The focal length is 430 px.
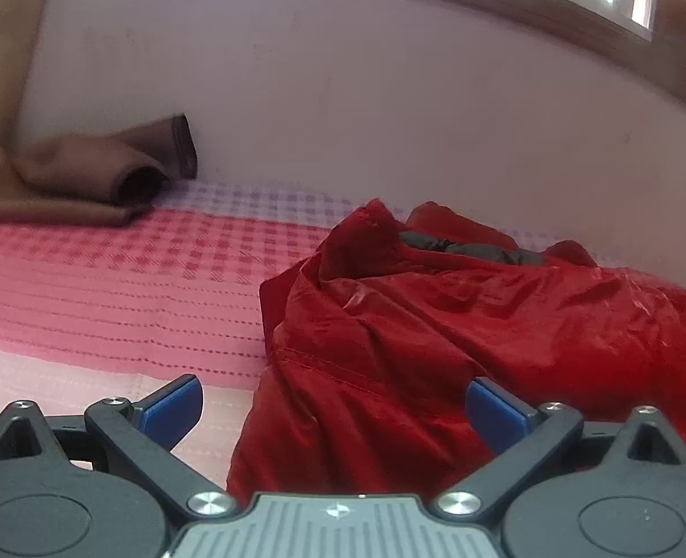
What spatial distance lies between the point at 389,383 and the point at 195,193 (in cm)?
46.3

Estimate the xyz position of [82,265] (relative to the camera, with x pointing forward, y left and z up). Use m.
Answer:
(0.356, 0.252, 0.014)

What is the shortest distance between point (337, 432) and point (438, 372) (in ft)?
0.164

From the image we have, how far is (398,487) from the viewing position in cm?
15.9

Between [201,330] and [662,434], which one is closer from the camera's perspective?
[662,434]

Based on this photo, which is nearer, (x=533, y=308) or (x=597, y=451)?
(x=597, y=451)

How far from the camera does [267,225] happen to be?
1.678 ft

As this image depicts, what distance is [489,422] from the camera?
118 mm

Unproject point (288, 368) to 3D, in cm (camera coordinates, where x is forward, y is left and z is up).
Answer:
(18.5, 2.4, -4.0)

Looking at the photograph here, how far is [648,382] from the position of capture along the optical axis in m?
0.164

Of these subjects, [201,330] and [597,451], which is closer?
[597,451]

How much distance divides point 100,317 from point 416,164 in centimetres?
44.7

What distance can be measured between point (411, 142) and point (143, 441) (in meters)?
0.546

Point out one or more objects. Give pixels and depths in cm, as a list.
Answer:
- shiny red jacket (511, 332): 18.9 cm
- brown cloth (78, 178): 42.7 cm
- pink checked sheet (72, 298): 31.0 cm

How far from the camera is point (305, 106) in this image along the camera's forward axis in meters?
0.537

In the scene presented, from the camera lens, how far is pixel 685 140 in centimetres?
51.4

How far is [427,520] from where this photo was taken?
0.057m

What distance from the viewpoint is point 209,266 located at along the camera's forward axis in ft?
1.317
